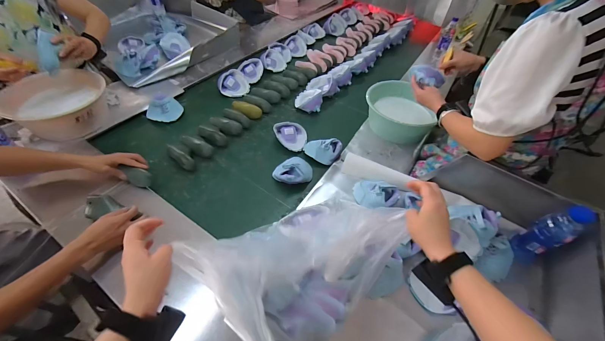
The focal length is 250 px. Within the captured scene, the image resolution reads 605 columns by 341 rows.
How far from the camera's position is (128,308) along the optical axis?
1.021 feet

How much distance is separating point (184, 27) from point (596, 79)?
1.670 meters

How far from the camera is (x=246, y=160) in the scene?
93.7cm

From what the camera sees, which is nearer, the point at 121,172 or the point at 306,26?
the point at 121,172

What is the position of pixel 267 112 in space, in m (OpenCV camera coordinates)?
(-0.158, -0.260, 1.136)

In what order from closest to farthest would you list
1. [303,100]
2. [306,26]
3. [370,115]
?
[370,115]
[303,100]
[306,26]

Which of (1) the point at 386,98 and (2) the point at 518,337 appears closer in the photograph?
(2) the point at 518,337

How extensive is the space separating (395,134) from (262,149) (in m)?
0.513

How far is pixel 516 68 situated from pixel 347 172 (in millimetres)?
521

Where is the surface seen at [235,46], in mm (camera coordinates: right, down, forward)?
(-386, -710, 1459)

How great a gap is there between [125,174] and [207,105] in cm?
47.8

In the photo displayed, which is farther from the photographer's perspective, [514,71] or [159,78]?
[159,78]

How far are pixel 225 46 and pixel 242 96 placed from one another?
0.432 metres

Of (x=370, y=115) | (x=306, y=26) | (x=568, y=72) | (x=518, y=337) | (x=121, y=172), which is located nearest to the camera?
(x=518, y=337)

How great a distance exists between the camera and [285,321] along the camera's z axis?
47.2cm

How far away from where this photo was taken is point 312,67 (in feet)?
4.425

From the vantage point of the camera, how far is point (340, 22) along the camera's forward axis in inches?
70.47

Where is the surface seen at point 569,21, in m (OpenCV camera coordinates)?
(0.521, -0.292, 0.498)

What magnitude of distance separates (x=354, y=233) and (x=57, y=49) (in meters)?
1.066

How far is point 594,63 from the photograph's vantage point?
533mm

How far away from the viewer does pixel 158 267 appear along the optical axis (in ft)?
1.119

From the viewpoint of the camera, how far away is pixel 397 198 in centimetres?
75.4

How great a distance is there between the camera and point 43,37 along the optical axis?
2.549 feet
